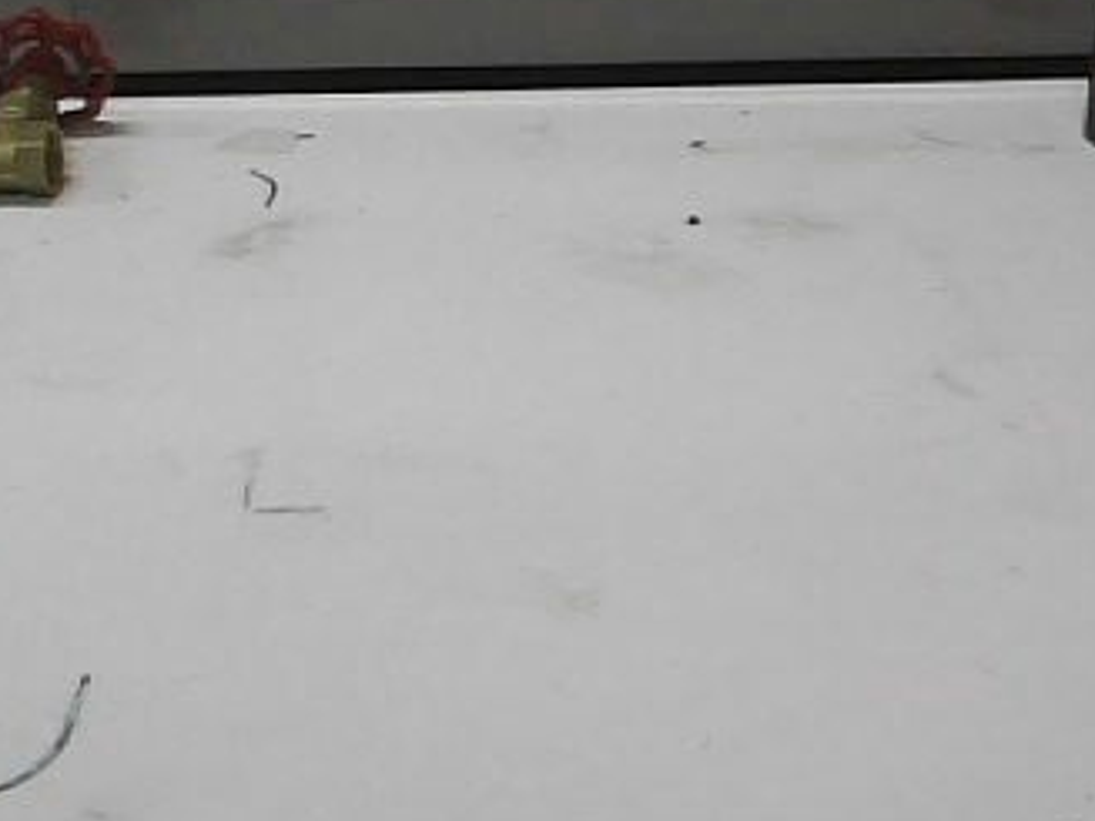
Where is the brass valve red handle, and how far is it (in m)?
(31, 61), 0.600 m
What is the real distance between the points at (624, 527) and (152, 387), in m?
0.15
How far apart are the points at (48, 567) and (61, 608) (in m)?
0.02
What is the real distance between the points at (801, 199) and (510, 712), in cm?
26.5
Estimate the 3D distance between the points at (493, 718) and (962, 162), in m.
0.32
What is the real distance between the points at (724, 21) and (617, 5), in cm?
4.4
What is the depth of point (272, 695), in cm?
34.4
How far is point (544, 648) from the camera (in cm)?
35.7
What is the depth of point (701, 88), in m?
0.66
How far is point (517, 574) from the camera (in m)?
0.38
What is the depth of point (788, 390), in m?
0.45
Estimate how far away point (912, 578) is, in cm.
37.6
